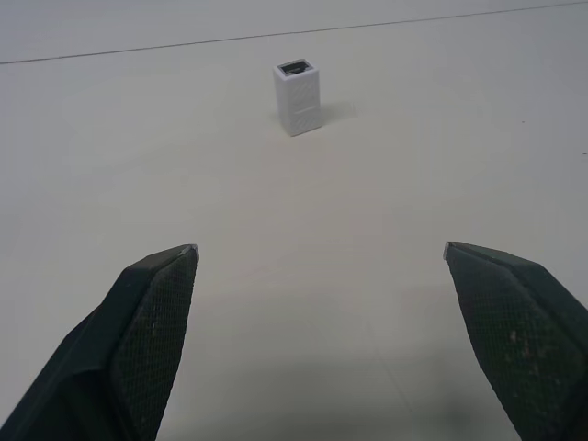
Estimate depth: the point at (x=578, y=315). I need it in cm. Just the number.
6
Which is closer to where the photo was taken from, the tiny white rectangular coupler at (x=297, y=96) or the point at (x=137, y=393)?
point at (x=137, y=393)
Looking at this photo, would you say the point at (x=116, y=348) is nearer to the camera than the point at (x=315, y=122)?
Yes.
how far is it the point at (x=578, y=315) to the tiny white rectangular coupler at (x=297, y=96)
I need it in cm. Just the number.
16
In the actual world, the point at (x=116, y=348) is how far from the point at (x=315, y=122) in cm? Just the number.
17
How far into the scene is the point at (x=163, y=379), counting from the camera in cm? Just the number.
7
